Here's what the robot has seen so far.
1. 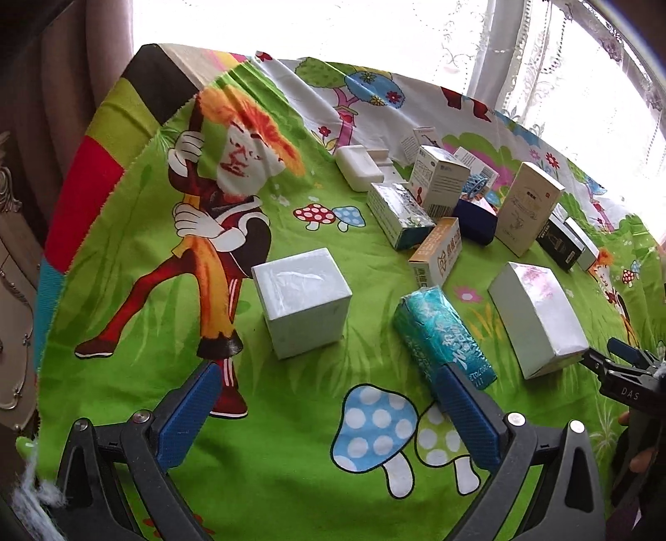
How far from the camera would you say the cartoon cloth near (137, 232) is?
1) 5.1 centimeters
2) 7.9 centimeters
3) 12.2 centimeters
3) 12.2 centimeters
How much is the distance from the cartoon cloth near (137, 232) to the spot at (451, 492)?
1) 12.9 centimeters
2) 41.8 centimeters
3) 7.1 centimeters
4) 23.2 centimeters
4) 23.2 centimeters
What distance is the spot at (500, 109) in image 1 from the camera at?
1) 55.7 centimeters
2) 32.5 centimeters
2) 32.5 centimeters
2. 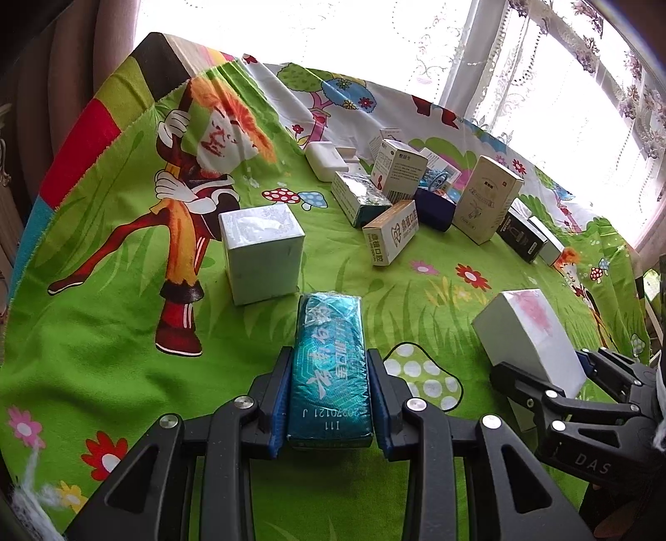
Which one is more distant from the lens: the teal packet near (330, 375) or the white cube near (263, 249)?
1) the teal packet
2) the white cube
2) the white cube
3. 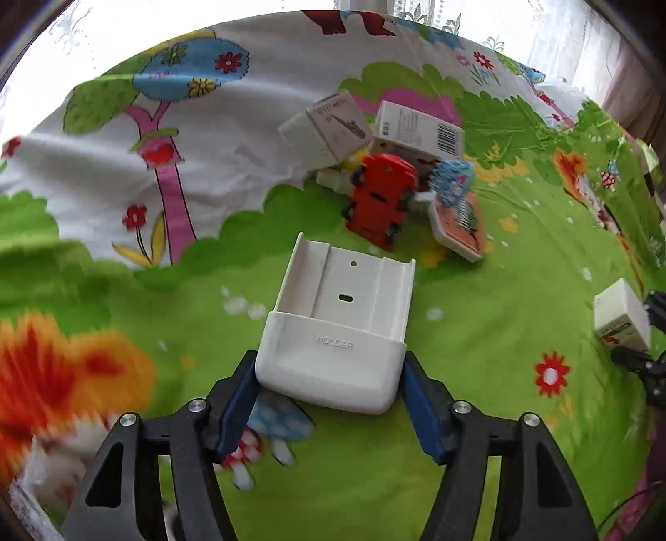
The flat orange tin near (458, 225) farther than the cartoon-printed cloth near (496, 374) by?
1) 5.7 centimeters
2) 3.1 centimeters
2) 3.1 centimeters
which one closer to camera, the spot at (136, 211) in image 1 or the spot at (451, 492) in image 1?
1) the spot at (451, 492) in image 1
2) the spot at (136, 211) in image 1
1) the spot at (451, 492) in image 1
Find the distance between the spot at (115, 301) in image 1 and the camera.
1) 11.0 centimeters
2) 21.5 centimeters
1) 11.0 centimeters
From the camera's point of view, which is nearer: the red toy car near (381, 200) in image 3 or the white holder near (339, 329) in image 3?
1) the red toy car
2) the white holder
2) the white holder
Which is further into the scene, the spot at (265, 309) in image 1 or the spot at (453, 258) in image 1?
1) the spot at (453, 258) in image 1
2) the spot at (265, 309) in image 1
1) the spot at (453, 258) in image 1
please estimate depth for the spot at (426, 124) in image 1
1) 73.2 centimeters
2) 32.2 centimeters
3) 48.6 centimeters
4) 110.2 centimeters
2) 32.2 centimeters
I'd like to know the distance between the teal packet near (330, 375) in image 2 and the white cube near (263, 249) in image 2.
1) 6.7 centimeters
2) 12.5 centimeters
1) 6.7 centimeters
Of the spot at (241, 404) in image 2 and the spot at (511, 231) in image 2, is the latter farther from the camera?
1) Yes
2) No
1) Yes
